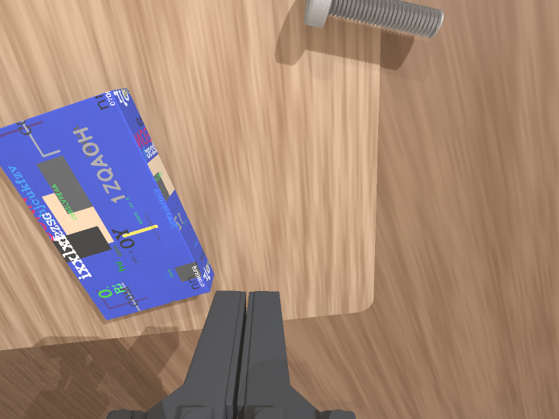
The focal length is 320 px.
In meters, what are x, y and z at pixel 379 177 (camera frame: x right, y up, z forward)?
(0.059, 0.019, 0.193)

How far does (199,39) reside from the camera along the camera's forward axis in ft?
0.52

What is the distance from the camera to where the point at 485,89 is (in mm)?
175

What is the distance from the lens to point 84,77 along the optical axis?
0.16 meters

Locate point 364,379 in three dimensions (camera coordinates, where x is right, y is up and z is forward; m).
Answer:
(0.069, -0.138, 0.264)

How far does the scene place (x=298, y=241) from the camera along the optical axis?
20.8 cm

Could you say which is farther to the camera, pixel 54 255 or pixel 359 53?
pixel 54 255

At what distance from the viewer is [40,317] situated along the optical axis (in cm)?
22.4

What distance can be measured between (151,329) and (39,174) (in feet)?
0.42

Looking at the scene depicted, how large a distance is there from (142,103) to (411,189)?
161 millimetres

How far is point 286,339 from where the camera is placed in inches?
9.57

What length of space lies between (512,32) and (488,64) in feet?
0.05

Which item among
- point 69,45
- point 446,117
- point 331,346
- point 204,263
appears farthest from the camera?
point 331,346

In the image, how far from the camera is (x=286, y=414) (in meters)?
0.07

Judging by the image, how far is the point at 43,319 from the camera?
8.86 inches

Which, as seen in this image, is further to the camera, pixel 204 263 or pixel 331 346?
pixel 331 346

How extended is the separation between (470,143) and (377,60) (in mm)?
74
